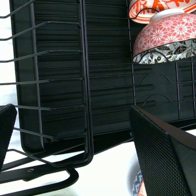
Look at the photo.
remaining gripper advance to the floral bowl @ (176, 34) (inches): 4.6
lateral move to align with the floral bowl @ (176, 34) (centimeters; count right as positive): +12.0
